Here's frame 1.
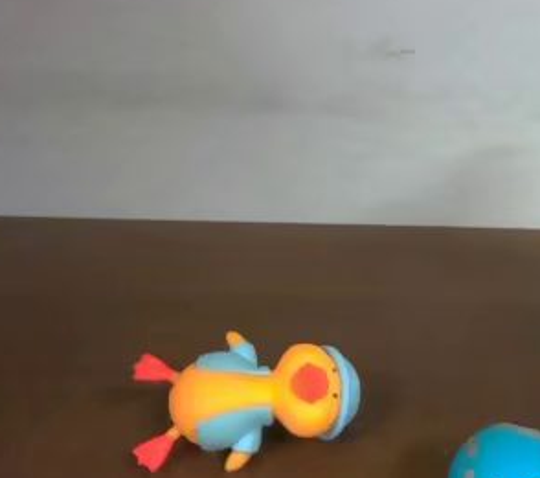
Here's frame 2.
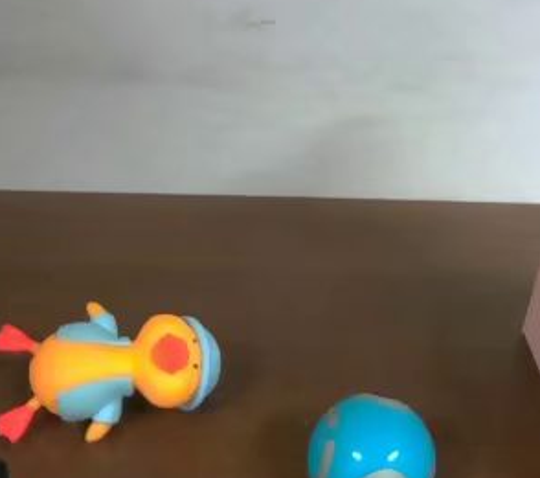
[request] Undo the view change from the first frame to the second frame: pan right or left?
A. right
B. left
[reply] B
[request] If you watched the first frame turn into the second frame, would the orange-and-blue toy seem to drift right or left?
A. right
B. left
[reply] B
